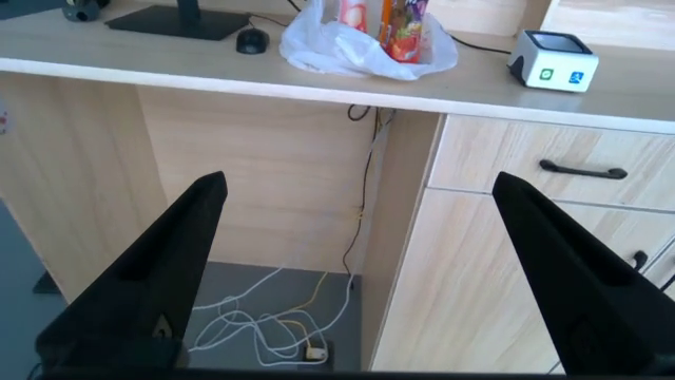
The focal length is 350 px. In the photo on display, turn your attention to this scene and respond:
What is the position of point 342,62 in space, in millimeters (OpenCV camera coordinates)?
(4, -205, 519)

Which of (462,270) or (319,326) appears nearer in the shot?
(462,270)

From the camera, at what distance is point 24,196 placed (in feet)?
2.349

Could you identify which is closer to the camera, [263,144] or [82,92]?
[82,92]

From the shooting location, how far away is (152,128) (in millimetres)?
1078

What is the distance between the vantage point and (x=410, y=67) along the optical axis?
0.518 meters

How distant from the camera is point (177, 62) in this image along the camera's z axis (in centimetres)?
53.9

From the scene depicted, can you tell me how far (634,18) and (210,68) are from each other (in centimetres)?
103.4

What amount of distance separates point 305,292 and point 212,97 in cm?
78.4

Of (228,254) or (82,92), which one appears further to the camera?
(228,254)

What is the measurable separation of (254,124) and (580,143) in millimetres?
834

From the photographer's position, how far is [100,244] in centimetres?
94.9

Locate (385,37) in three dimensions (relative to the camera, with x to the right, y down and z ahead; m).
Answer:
(0.083, -0.295, 0.630)

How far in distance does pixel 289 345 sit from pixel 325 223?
1.458 ft

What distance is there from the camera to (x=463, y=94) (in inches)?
20.72

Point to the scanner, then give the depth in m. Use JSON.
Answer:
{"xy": [553, 60], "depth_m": 0.554}

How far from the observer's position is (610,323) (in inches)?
2.96

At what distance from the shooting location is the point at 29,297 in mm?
1242
